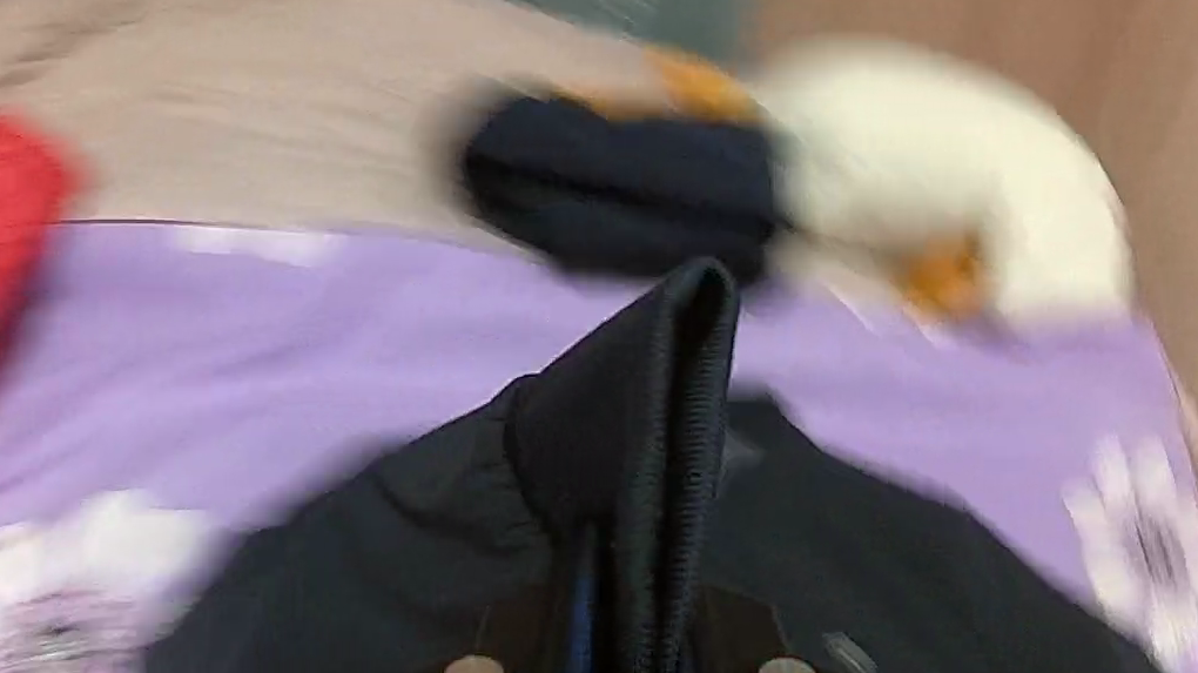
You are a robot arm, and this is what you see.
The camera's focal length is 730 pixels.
Side to side, the width of the dark garment at 621,199 is about 13 cm.
Between the dark garment at 621,199 and the white plush toy at 908,150, the one more in the foreground is the dark garment.
Between the white plush toy at 908,150 and the dark garment at 621,199, the distance is 31 cm.
Tip to tip, the dark garment at 621,199 measures about 27 cm.
